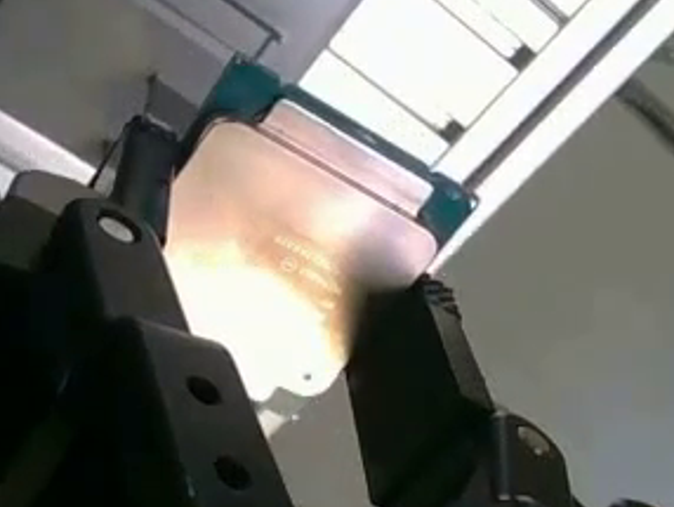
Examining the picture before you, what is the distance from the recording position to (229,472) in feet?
0.26

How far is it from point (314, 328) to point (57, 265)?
58 millimetres

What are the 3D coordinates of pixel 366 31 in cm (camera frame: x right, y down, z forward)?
(1.1, -8.5, 36.2)

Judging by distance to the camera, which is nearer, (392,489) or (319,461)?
(392,489)

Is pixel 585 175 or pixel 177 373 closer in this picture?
pixel 177 373

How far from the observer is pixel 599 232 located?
4.646ft

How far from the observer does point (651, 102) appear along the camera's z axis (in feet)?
2.32

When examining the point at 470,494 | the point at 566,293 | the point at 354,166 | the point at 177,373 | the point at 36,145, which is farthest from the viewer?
the point at 566,293

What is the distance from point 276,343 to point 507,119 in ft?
0.84

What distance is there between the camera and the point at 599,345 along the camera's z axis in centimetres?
152.4

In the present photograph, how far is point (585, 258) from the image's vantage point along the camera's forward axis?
143.7cm

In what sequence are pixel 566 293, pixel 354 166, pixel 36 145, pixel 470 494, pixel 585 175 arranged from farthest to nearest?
pixel 566 293, pixel 585 175, pixel 36 145, pixel 354 166, pixel 470 494

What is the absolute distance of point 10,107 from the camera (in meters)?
0.35

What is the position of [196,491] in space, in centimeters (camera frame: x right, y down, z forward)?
(-1.1, 1.9, 7.2)

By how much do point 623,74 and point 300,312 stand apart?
27.2 cm

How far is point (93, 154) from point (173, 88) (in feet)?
0.14

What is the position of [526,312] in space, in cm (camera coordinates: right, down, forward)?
(29.2, 9.2, 148.0)

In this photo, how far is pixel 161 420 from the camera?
0.08 meters

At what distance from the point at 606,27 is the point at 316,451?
1.23 m

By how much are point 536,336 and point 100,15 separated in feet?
4.11

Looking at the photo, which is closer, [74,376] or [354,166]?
[74,376]

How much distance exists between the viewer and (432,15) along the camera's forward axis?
0.36m

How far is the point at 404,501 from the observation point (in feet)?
0.42
